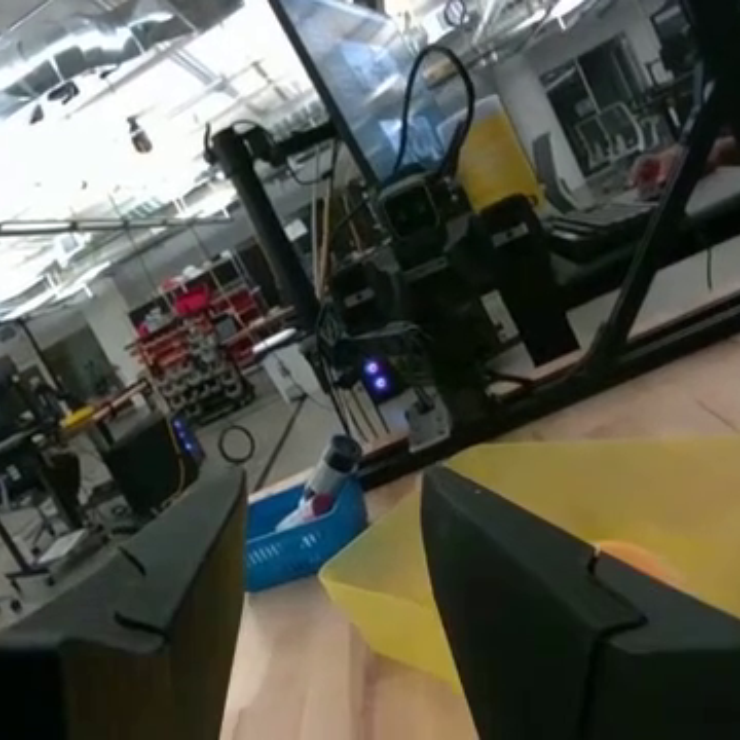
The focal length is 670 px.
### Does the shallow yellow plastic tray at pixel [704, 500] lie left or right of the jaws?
right

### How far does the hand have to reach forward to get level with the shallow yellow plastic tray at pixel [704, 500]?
27 cm

